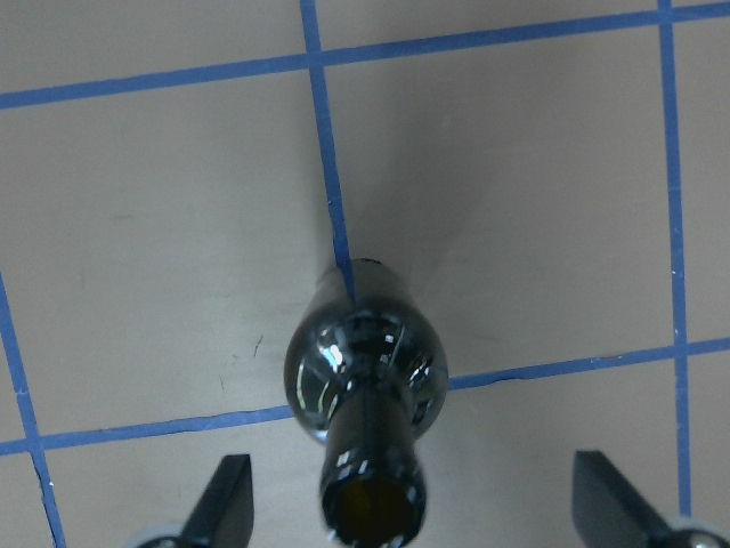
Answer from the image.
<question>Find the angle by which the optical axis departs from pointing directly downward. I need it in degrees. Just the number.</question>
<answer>9</answer>
